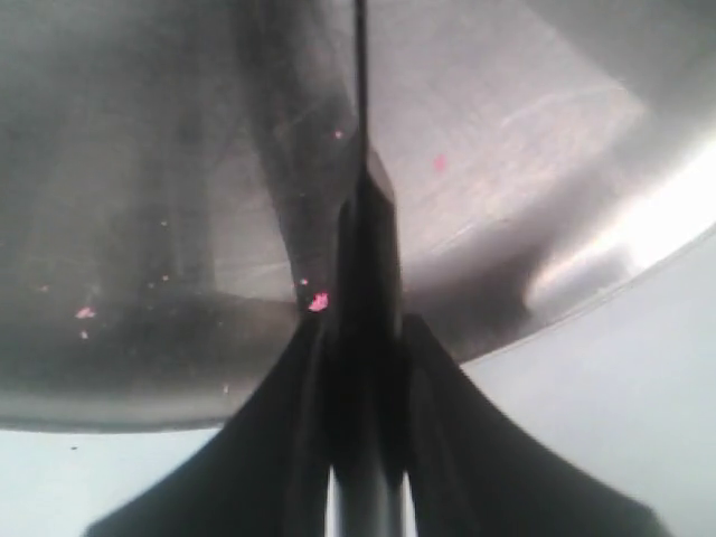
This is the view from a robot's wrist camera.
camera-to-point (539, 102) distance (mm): 105
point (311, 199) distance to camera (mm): 108
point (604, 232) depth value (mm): 126
